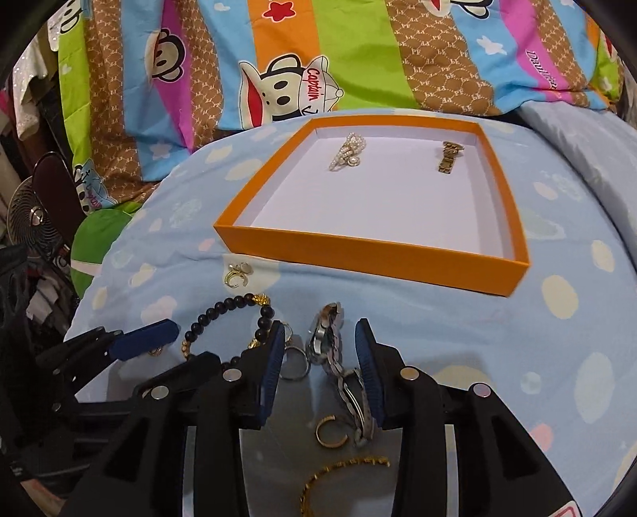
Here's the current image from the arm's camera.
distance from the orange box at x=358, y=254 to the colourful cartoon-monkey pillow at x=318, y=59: 0.44 meters.
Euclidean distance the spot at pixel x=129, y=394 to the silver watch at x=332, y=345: 0.17 meters.
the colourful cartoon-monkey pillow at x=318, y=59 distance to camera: 0.34 meters.
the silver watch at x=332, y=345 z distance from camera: 0.13 meters.
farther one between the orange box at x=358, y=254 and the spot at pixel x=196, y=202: The spot at pixel x=196, y=202.
